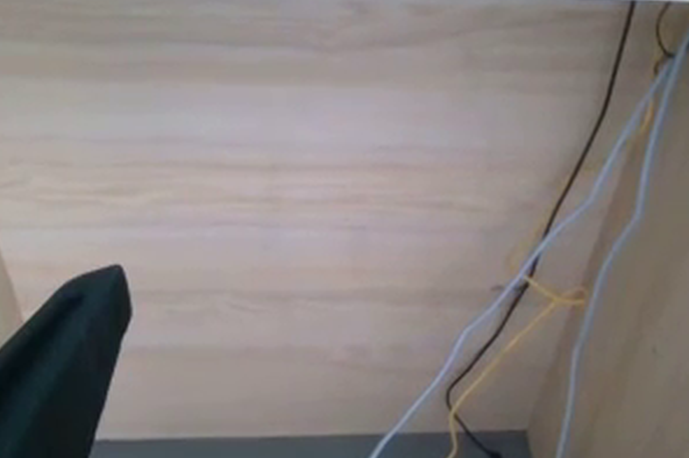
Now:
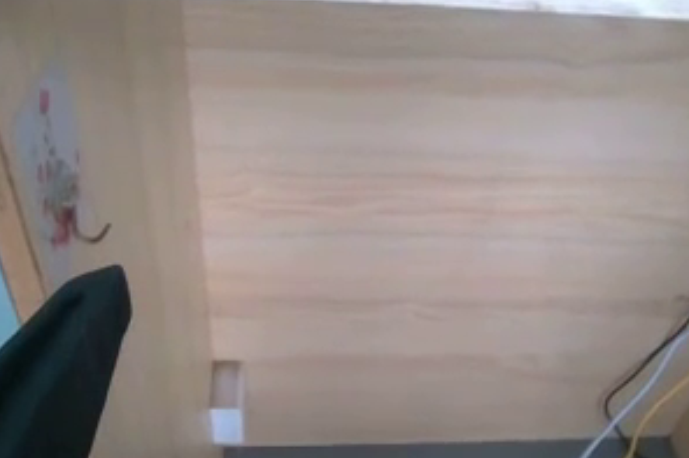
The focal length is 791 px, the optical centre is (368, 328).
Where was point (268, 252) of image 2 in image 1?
[62, 240]
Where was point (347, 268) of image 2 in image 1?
[147, 257]
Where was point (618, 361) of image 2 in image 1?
[451, 353]
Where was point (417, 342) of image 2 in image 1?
[238, 333]
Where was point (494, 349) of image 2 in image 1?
[319, 340]
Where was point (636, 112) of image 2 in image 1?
[401, 98]
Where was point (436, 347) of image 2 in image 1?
[258, 337]
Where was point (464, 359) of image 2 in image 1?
[291, 350]
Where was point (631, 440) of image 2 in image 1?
[486, 435]
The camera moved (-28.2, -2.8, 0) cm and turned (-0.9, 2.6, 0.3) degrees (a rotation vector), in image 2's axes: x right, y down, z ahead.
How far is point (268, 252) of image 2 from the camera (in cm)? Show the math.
In image 1: (62, 240)
Lens distortion: small
Without the rotation = (62, 240) rotated by (0.9, -2.6, -0.3) degrees = (19, 227)
Parallax in x = 19 - 268 = -249 px
Pixels from centre = 19 - 368 = -349 px
Depth = (focal length × move right - pixels from centre × move ahead) / parallax = (791 × (-28.2) - (-349) × 0) / (-249) = (-22306.2 - 0) / (-249) = -22306.2 / (-249) = 89.6 cm
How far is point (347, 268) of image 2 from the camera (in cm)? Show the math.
In image 1: (147, 257)
Lens distortion: small
Without the rotation = (147, 257) rotated by (0.9, -2.6, -0.3) degrees = (107, 245)
Parallax in x = 107 - 347 = -240 px
Pixels from centre = 107 - 368 = -261 px
Depth = (focal length × move right - pixels from centre × move ahead) / parallax = (791 × (-28.2) - (-261) × 0) / (-240) = (-22306.2 - 0) / (-240) = -22306.2 / (-240) = 92.9 cm
